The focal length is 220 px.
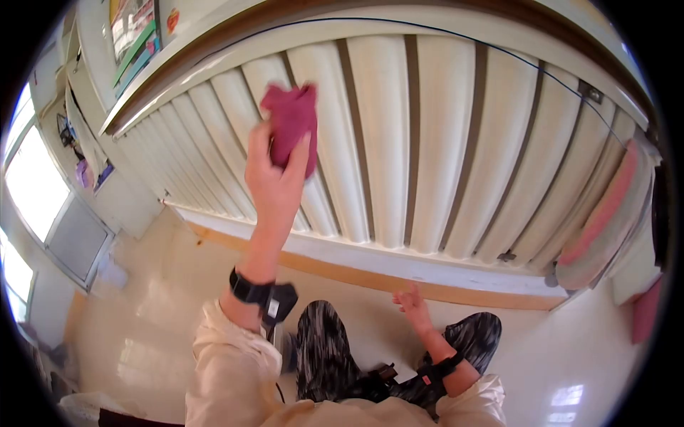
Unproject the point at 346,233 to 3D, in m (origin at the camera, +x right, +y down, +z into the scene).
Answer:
(0.030, 0.045, 0.553)

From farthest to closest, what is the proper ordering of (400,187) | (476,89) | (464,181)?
(400,187), (464,181), (476,89)

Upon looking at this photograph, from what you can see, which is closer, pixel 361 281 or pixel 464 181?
pixel 464 181

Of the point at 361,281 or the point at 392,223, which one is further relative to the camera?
the point at 361,281

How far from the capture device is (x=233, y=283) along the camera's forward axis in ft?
0.860

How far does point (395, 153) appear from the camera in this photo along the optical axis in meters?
0.320

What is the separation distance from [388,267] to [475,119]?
2.341ft

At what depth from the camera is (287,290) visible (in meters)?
0.259

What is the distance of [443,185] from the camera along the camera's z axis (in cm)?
32.9

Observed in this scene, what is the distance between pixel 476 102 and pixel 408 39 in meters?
0.114

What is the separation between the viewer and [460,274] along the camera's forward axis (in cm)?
67.2

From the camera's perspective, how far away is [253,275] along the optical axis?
0.854 feet

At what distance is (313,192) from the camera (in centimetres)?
47.3

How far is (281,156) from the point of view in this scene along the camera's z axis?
8.57 inches

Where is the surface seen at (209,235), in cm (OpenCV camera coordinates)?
(-92.0, 14.5, 141.4)

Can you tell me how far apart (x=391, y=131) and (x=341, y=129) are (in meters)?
0.077

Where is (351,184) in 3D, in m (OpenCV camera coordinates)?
(0.032, -0.059, 0.409)

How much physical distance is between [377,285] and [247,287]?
0.666 m

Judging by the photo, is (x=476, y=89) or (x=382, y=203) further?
(x=382, y=203)

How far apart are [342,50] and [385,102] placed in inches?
3.60

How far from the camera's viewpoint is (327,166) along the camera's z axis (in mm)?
391

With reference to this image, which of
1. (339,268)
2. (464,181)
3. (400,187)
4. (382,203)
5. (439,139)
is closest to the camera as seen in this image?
(439,139)

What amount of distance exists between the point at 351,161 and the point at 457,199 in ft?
0.661
